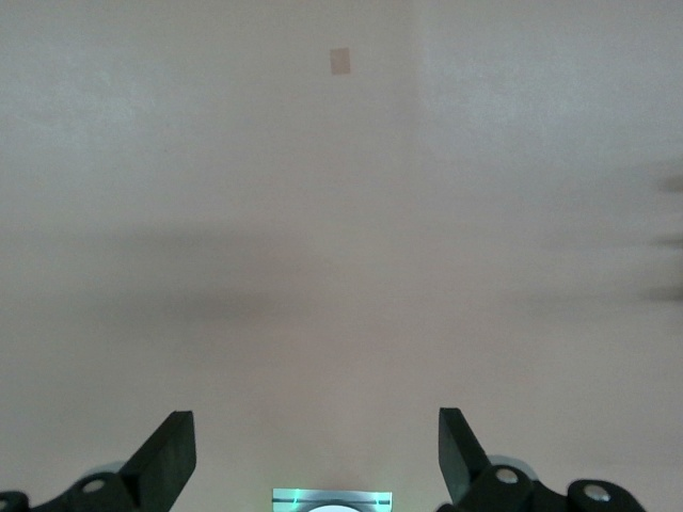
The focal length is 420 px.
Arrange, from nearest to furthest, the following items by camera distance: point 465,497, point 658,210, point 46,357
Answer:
point 465,497, point 658,210, point 46,357

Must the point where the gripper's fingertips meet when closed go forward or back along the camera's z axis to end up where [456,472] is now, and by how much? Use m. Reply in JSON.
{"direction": "back", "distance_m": 0.039}

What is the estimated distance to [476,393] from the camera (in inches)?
24.25

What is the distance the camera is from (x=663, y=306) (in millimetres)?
580

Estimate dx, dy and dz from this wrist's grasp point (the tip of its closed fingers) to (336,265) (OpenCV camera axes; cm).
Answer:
(-0.1, -5.6, 40.9)

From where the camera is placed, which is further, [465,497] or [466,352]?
[466,352]

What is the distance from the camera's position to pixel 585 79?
51.2cm

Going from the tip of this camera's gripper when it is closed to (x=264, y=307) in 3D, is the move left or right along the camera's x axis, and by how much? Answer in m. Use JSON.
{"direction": "left", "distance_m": 0.104}

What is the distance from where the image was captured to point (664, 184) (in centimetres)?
54.1

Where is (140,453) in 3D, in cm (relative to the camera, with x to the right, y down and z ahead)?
(-5.9, 5.6, 11.9)

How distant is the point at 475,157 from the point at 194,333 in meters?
0.46

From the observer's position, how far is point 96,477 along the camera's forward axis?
0.345 feet

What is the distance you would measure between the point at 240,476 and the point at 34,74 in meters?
0.64

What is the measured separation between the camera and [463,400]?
619 mm

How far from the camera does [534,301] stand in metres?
0.58

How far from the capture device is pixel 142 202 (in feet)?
1.82

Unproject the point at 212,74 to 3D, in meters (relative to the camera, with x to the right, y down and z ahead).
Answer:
(-0.166, -0.235, 0.517)

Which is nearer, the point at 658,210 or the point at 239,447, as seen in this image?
the point at 658,210

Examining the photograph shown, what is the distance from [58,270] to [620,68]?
0.79m

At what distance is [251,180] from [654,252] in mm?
557

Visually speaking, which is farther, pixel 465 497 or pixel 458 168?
pixel 458 168

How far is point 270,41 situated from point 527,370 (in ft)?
1.88

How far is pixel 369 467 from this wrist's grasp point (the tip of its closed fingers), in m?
0.55

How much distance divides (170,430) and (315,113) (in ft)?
1.52

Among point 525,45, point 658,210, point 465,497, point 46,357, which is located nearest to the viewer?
point 465,497

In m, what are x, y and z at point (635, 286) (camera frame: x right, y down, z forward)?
(0.407, 0.036, 0.574)

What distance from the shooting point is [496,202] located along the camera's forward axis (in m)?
0.55
